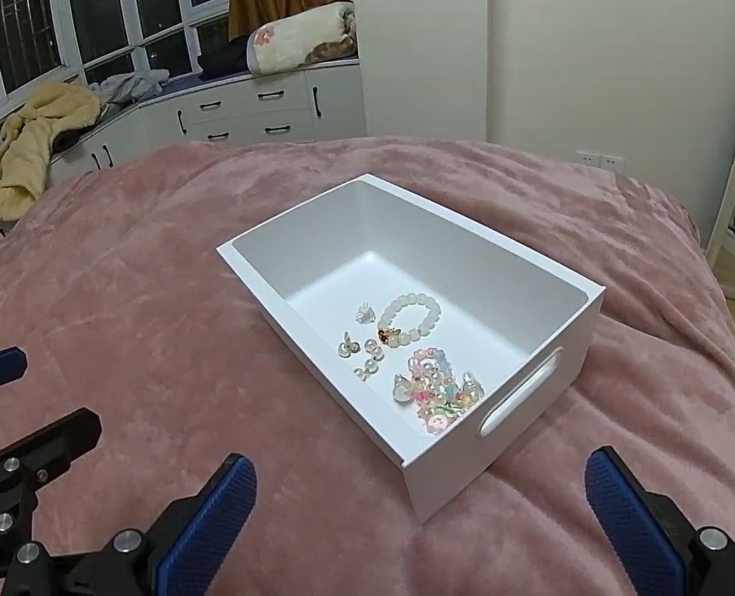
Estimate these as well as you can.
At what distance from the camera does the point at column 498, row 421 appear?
9.0 in, roughly.
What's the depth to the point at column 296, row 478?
I'd say 11.2 in.
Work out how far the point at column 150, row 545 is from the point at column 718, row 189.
61.6 in
